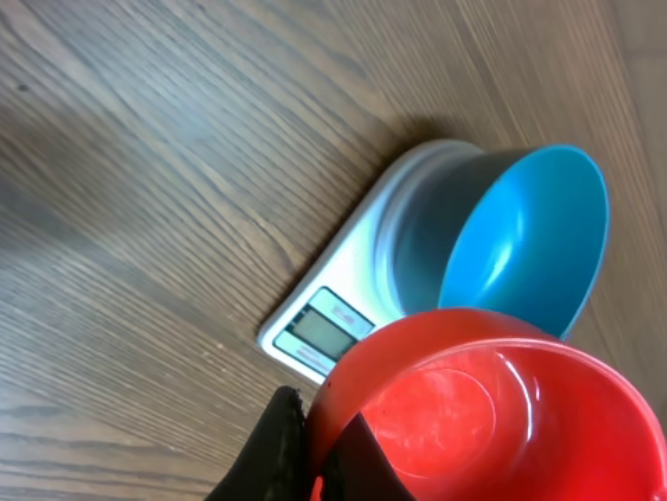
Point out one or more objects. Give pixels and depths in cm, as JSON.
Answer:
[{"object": "light blue bowl", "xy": [528, 238], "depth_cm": 36.1}, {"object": "red scoop", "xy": [502, 409], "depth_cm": 10.7}, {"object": "white scale", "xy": [320, 330], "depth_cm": 32.3}]

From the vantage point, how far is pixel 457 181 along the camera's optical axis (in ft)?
0.897

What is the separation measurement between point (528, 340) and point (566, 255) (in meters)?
0.302

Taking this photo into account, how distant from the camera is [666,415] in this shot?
902mm

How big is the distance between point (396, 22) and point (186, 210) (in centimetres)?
18.6

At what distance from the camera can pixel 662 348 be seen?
0.791 metres

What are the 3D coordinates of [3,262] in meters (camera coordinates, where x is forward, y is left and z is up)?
(0.220, 0.165, -0.006)

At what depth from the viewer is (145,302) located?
0.266m

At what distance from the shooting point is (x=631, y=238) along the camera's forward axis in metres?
0.590

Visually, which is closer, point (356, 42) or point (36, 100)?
point (36, 100)

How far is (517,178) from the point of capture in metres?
0.333

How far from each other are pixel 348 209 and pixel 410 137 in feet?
0.240

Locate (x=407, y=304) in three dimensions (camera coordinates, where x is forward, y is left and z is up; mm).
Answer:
(297, -48, -35)

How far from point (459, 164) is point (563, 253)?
0.124 metres

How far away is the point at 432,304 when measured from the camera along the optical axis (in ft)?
0.845

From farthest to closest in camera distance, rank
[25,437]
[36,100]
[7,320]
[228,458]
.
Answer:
[228,458]
[25,437]
[7,320]
[36,100]

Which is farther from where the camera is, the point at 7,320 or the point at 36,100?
the point at 7,320

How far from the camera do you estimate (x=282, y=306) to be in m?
0.310
